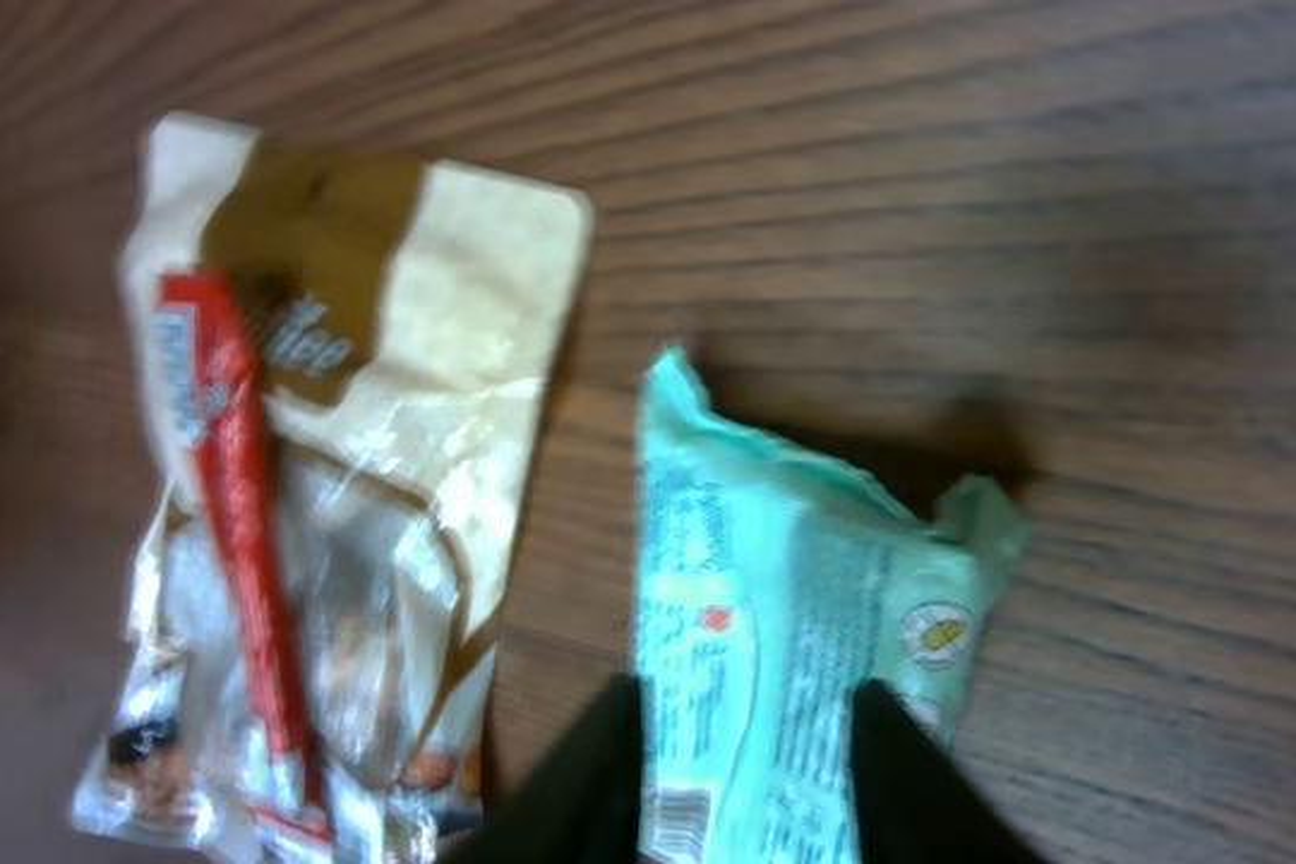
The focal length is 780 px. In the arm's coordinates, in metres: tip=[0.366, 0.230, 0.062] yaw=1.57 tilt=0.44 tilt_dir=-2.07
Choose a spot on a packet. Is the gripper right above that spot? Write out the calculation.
Packet: at (814, 591)
Where the gripper would land: (848, 585)
Offset right in the image ≈ -0.007 m
Offset up in the image ≈ -0.003 m
Image right, in the arm's axes = (cos(yaw), sin(yaw)) = (cos(1.57), sin(1.57)) = (0.001, 1.000)
Image up, in the arm's axes = (-sin(yaw), cos(yaw)) = (-1.000, 0.001)
Move = offset right · image right + offset up · image up = -0.007 · (0.001, 1.000) + (-0.003) · (-1.000, 0.001) = (0.003, -0.007) m
New position = tip + move = (0.366, 0.230) + (0.003, -0.007) = (0.369, 0.223) m
Length of the move = √(0.003² + (-0.007)²) = 0.008 m
Lined up (within 0.02 m)? 0.008 < 0.02, so yes
